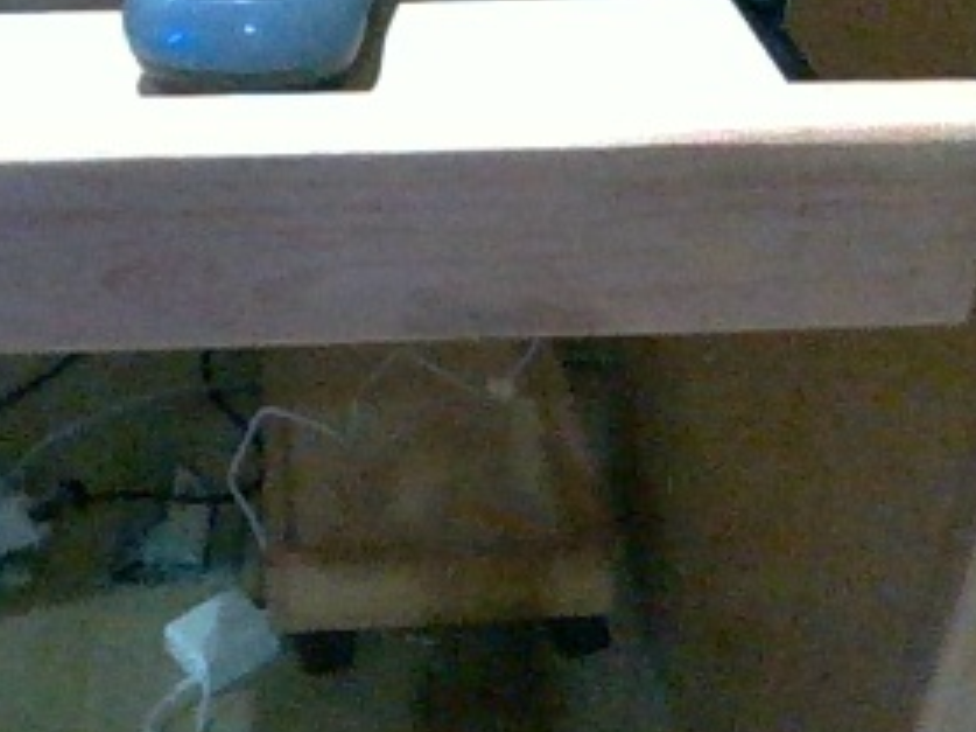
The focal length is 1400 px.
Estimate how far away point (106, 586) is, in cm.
102.7
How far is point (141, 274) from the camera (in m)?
0.256
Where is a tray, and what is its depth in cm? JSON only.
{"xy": [138, 197], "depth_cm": 24.8}
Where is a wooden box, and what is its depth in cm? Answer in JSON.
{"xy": [421, 513], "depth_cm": 96.9}
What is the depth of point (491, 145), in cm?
24.9
